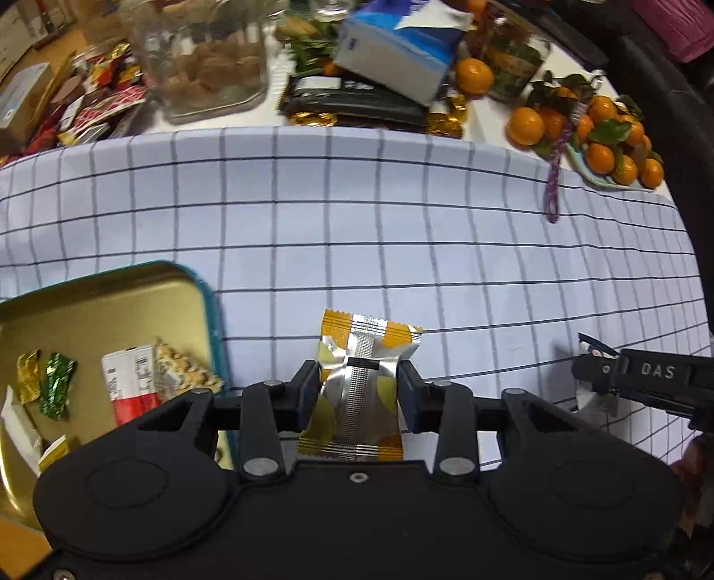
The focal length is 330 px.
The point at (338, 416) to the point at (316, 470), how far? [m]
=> 0.084 metres
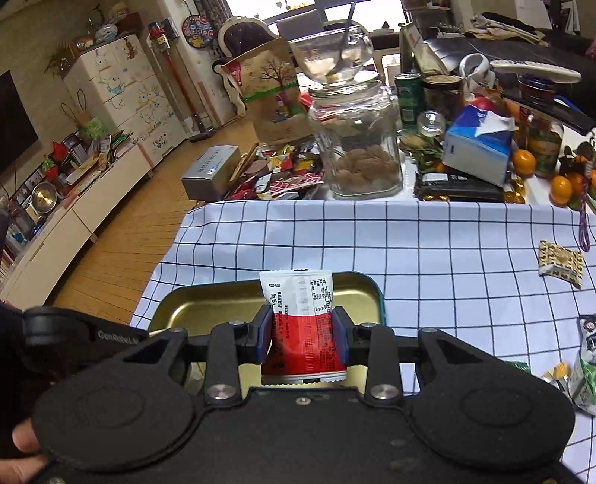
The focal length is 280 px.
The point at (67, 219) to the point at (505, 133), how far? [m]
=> 2.025 metres
